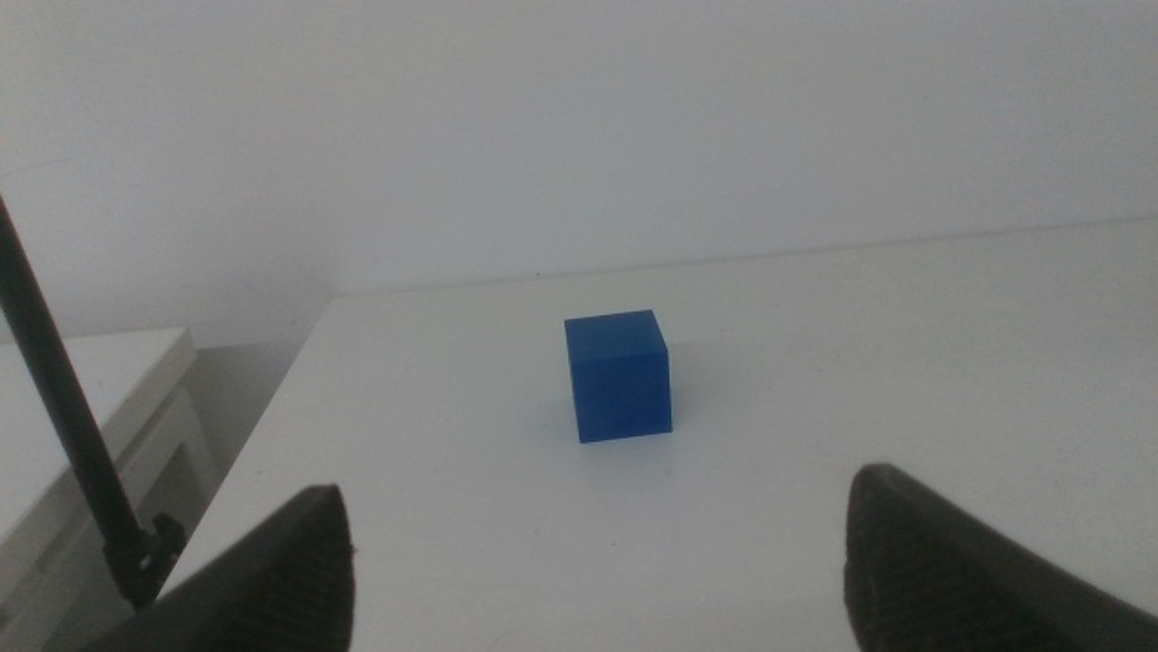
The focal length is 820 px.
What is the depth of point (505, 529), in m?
0.39
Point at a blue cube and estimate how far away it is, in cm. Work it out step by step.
Location: (617, 375)
Opposite edges: (613, 313), (628, 437)
Apparent span = √((628 - 613)² + (437 - 313)²) = 125 px
True span ≈ 6.8 cm
Distance from the camera = focal length · true span / apparent span = 820 · 6.8 / 125 = 44.6 cm
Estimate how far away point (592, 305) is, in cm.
59.5
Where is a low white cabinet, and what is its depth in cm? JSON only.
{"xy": [109, 408], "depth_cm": 52.3}
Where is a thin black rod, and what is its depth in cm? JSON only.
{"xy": [66, 408], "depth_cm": 40.8}
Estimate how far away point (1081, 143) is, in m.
0.61
